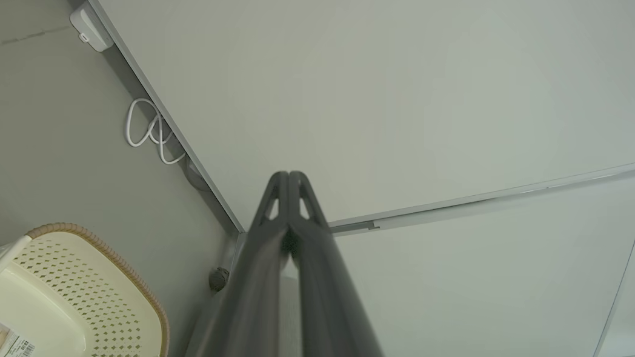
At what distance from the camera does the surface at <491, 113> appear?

From the viewpoint of this photo, the surface at <491, 113> is 69.2 cm away.

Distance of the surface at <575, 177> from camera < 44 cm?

no

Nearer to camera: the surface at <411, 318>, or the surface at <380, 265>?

In the depth comparison of the surface at <411, 318> and the surface at <380, 265>, the closer one is the surface at <380, 265>.

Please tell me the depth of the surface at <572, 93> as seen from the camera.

Along the camera's viewing axis, the surface at <572, 93> is 66.2 cm out.

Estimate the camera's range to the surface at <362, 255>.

The distance between the lens and the surface at <362, 255> is 99.9 cm.

